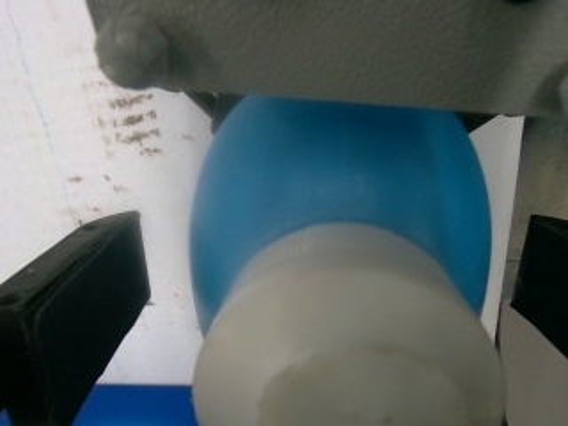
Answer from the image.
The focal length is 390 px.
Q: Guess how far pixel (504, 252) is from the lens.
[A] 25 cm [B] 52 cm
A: A
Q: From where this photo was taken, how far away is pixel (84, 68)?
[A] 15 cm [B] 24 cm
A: B
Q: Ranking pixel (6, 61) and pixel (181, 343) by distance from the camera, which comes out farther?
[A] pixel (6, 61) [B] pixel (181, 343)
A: B
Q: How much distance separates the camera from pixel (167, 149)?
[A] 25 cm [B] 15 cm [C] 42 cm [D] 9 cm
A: A
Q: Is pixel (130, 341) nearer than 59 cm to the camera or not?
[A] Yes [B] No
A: A
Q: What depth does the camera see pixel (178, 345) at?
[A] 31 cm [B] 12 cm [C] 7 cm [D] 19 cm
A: A
